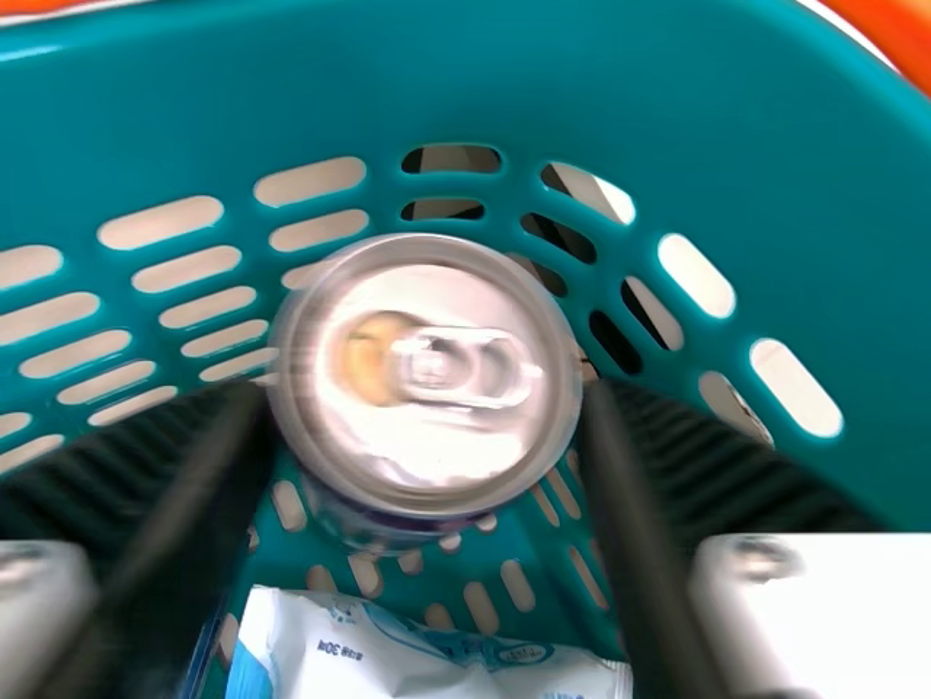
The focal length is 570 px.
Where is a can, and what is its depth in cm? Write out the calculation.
Location: (424, 453)
Opposite edges: (289, 443), (559, 308)
Apparent span = sqrt((559 - 289)^2 + (443 - 308)^2) = 302 px
Physical span: about 5.7 cm
Distance = focal length * physical span / apparent span = 570 * 5.7 / 302 = 10.8 cm
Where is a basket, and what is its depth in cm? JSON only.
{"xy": [335, 88], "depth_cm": 11.1}
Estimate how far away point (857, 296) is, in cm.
9.6
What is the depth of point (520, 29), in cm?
10.9
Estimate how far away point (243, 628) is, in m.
0.18
